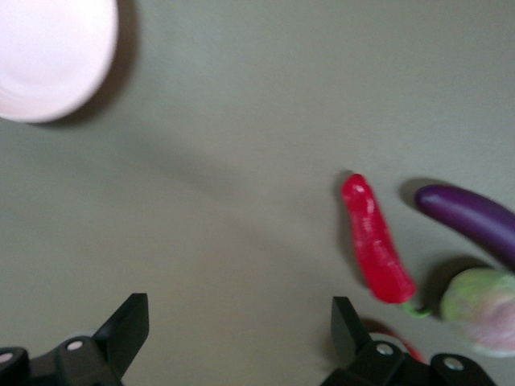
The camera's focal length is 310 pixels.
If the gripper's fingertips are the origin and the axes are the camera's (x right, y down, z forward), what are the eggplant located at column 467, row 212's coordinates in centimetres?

(19.9, -4.8, 11.6)

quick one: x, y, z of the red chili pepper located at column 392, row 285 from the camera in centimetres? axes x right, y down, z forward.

(12.5, 8.5, 29.5)

